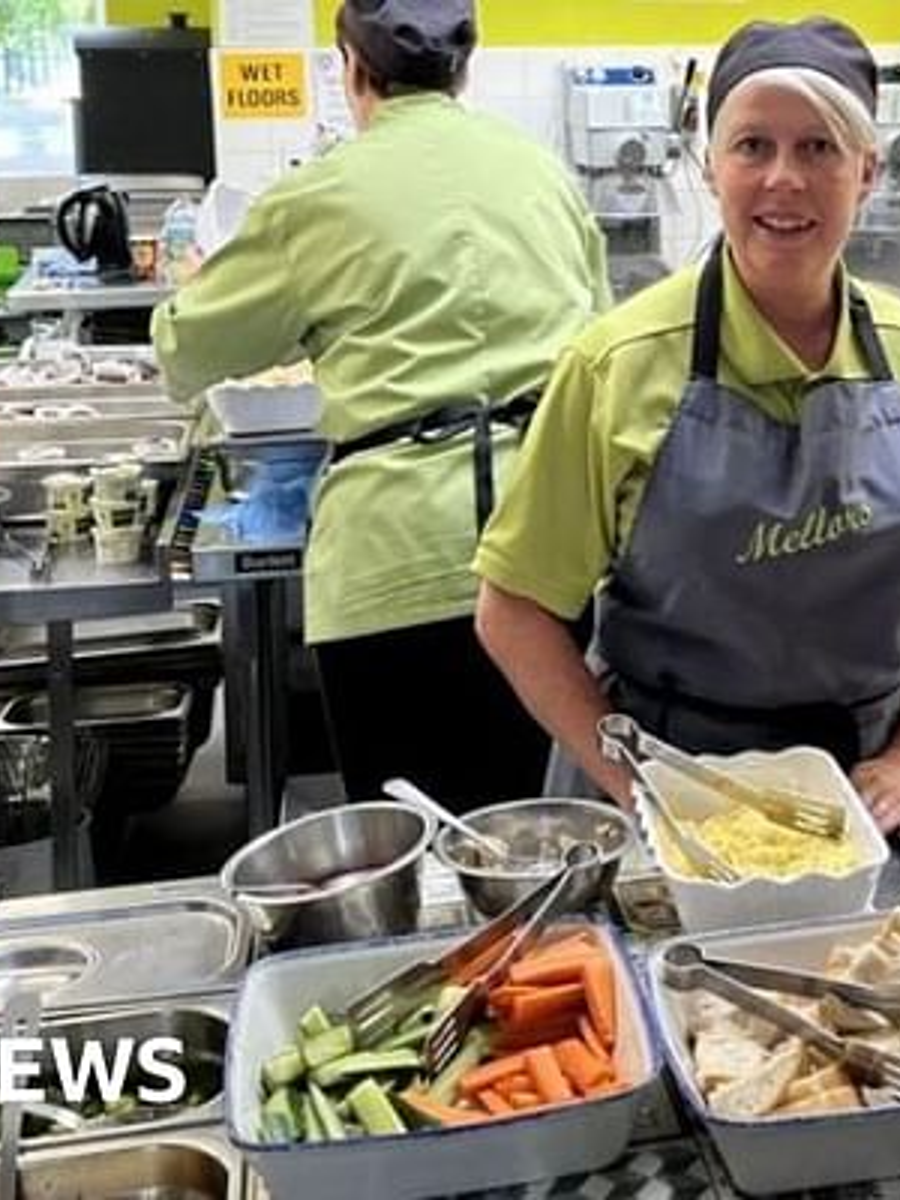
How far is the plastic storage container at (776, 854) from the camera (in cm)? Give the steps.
Opposite edges: (645, 842), (887, 842)
Physical size ≈ 16.3 cm
Size in the image = 887 - 645 = 242 px
Focal length ≈ 1970 px
Distance = focal length × physical size / size in the image = 1970 × 16.3 / 242 = 132.7 cm
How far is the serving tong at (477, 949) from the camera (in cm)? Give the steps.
Opposite edges: (351, 1039), (597, 864)
Physical size ≈ 18.8 cm
Size in the image = √((597 - 351)² + (1039 - 864)²) = 302 px
Distance = focal length × physical size / size in the image = 1970 × 18.8 / 302 = 122.6 cm
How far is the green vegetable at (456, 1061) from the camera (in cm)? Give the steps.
Opposite edges: (485, 1031), (436, 1096)
Physical size ≈ 4.8 cm
Size in the image = √((485 - 436)² + (1096 - 1031)²) = 81 px
Distance = focal length × physical size / size in the image = 1970 × 4.8 / 81 = 116.7 cm
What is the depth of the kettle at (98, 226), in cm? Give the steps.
Opposite edges: (103, 183), (103, 280)
Physical size ≈ 25.4 cm
Size in the image = 280 - 183 = 97 px
Distance = focal length × physical size / size in the image = 1970 × 25.4 / 97 = 515.9 cm
